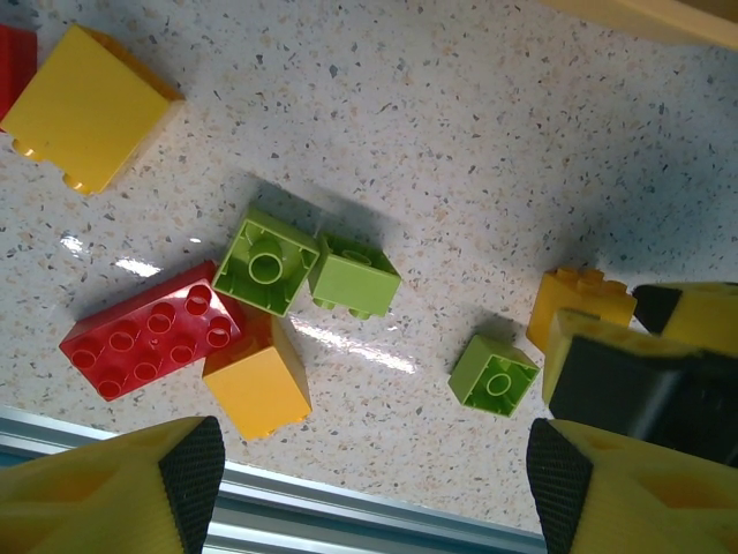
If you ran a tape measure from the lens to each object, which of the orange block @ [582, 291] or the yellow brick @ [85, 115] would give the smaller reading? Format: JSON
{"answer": "the yellow brick"}
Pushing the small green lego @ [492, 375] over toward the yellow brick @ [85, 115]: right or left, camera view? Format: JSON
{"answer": "left"}
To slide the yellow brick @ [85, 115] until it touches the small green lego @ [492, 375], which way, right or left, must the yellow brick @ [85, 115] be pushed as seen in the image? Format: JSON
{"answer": "right"}
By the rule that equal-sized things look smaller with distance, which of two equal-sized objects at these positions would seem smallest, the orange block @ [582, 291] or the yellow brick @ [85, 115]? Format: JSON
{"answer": "the orange block"}
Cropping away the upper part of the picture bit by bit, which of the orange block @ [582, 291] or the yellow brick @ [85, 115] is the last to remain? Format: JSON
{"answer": "the orange block"}
